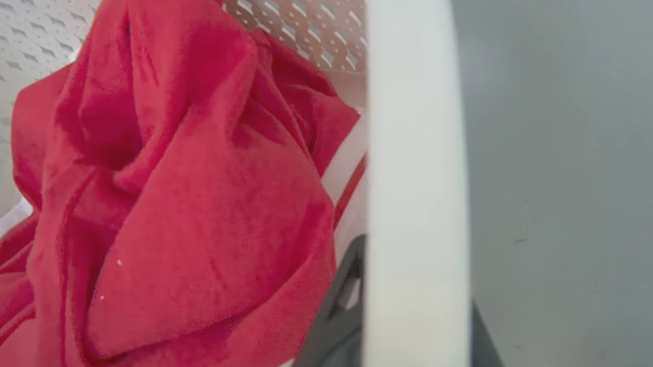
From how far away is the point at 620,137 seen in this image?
0.307 meters

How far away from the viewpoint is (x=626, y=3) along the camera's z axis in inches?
13.03

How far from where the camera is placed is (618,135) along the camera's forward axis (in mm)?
308

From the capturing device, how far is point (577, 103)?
0.324 meters

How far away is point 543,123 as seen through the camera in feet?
1.079

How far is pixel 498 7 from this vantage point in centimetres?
36.3

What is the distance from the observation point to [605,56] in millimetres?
326
